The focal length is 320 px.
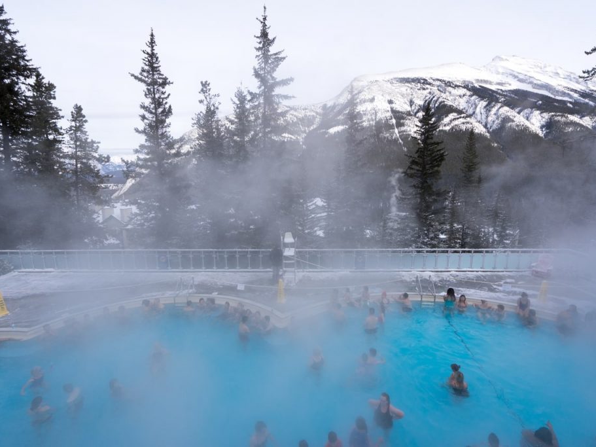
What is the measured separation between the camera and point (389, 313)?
886 cm

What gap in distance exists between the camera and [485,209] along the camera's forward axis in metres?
25.9

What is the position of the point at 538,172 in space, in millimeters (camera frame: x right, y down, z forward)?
(23397, -4999, 31513)

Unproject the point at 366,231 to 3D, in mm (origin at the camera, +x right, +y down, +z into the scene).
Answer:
(4446, 498, 20767)

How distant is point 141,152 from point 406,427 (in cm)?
1565

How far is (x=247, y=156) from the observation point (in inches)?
648

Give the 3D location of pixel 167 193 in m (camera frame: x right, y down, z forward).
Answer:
(-6.61, -1.53, 15.98)

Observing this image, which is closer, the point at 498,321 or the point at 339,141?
the point at 498,321

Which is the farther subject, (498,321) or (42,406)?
(498,321)

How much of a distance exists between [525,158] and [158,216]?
165 ft

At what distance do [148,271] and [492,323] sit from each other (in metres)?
10.7

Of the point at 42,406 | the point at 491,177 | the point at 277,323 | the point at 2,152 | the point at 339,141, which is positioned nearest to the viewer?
the point at 42,406

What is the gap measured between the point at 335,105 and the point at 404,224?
4394 centimetres

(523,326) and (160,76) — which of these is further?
(160,76)

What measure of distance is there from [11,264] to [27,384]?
25.0 ft

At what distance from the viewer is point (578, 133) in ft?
47.8

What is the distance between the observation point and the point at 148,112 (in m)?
16.1

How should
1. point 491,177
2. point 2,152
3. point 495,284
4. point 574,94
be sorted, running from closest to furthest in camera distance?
point 495,284
point 2,152
point 491,177
point 574,94

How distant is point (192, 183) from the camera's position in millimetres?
16700

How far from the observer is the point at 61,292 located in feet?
30.5

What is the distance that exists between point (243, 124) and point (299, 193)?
15.4ft

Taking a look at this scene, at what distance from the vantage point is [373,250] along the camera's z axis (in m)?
10.9

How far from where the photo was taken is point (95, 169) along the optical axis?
17.5 metres
